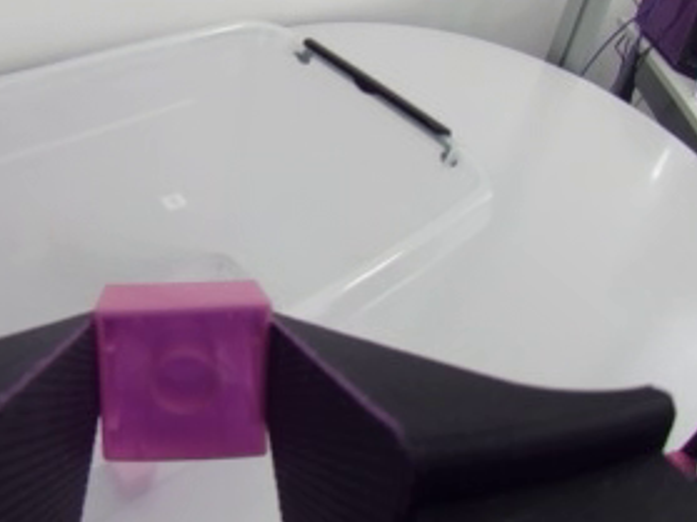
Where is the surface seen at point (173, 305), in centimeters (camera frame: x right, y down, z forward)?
(-2.9, 0.8, 9.2)

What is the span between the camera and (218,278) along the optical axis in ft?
1.351

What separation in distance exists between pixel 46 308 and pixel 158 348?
0.976 feet

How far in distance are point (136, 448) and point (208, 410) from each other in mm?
16

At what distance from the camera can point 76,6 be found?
0.529 meters

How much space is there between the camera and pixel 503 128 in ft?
2.269

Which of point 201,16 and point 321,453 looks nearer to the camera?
point 321,453

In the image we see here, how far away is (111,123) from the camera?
0.934 ft

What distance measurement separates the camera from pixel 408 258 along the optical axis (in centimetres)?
22.2

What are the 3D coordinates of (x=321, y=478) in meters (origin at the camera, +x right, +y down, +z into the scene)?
(-0.002, 0.029, 0.073)

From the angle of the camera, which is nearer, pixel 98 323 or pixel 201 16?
pixel 98 323

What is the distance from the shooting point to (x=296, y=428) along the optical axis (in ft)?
0.276

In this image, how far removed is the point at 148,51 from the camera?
11.00 inches

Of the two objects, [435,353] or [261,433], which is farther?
[435,353]

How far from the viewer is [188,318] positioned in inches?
3.63

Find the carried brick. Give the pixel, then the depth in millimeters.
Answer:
[183, 368], 94 millimeters

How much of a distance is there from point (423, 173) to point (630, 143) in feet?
2.111

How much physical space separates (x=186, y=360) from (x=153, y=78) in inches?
9.58
